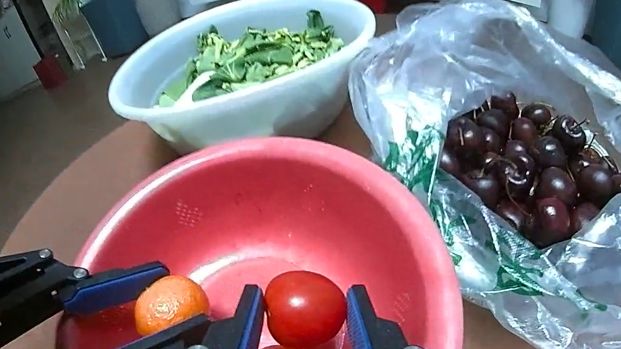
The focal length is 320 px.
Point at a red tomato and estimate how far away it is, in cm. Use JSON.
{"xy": [306, 306], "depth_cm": 11.1}
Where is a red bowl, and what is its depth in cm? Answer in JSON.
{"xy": [233, 214], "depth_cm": 19.8}
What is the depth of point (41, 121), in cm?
165.9
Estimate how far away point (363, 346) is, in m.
0.09
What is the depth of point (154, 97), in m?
0.27
